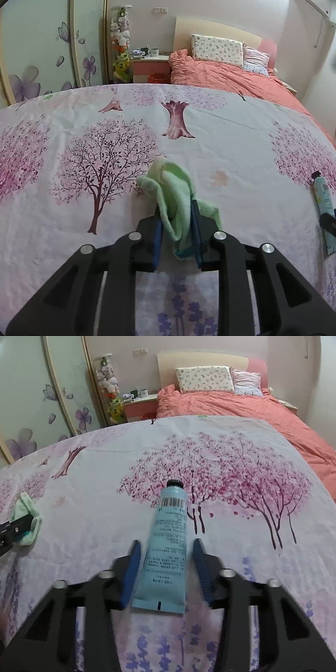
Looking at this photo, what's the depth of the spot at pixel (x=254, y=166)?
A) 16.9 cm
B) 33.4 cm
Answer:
A) 16.9 cm
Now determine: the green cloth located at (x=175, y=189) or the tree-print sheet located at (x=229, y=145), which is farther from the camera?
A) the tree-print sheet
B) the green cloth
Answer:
A) the tree-print sheet
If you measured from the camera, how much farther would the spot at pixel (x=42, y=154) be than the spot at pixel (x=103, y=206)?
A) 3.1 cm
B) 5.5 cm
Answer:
A) 3.1 cm
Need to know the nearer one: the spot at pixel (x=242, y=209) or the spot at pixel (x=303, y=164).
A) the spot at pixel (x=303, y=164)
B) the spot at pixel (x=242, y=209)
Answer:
B) the spot at pixel (x=242, y=209)
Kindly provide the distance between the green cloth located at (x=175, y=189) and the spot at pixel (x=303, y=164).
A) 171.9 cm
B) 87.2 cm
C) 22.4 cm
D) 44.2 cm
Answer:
C) 22.4 cm
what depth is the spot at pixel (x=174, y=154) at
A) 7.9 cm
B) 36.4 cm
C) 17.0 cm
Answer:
C) 17.0 cm
